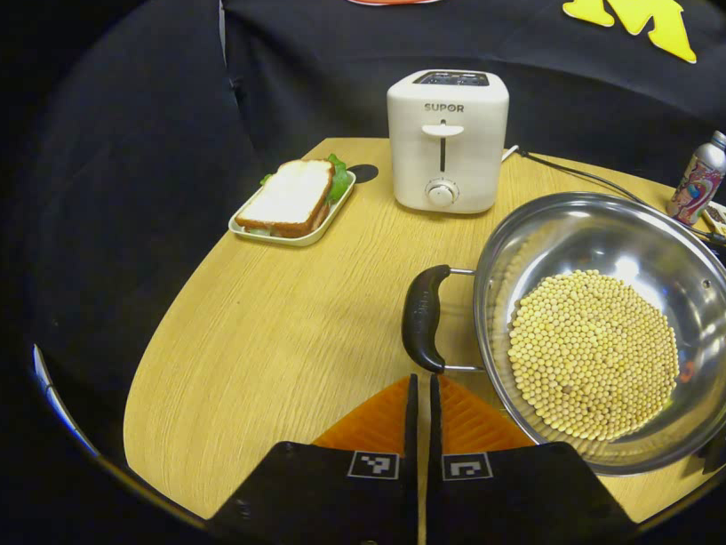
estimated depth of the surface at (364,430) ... 0.096 meters.
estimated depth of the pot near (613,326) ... 0.164 meters.
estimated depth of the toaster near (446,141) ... 0.215 meters.
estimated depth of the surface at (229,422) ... 0.180 meters.
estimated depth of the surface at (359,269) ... 0.259 meters.
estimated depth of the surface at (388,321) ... 0.220 meters.
